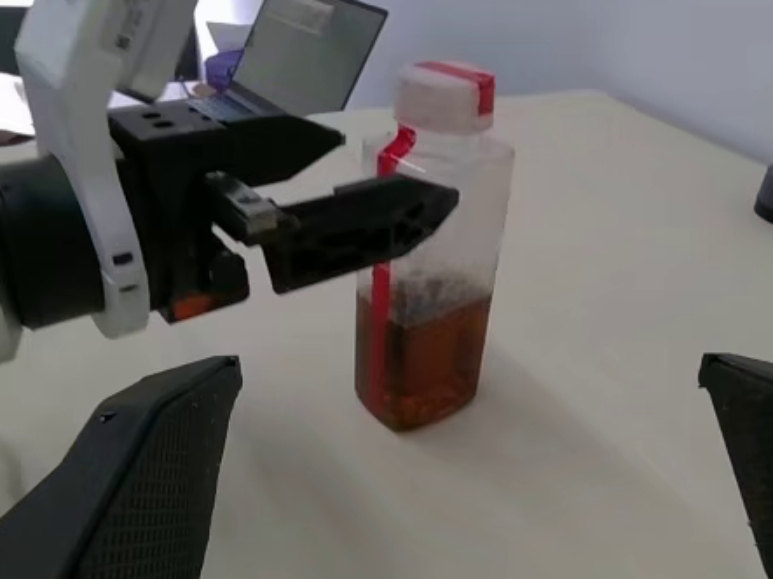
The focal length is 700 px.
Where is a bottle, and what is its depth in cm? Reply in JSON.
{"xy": [421, 302], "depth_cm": 28.4}
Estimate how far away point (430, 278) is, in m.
0.279
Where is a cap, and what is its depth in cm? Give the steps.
Pixel: (440, 95)
Endpoints: (396, 97), (494, 97)
Apparent span = 494 - 396 = 98 px
Actual span ≈ 3.6 cm
Depth = focal length · actual span / apparent span = 700 · 3.6 / 98 = 25.7 cm
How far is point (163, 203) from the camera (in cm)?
19.1
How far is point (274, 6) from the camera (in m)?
1.076
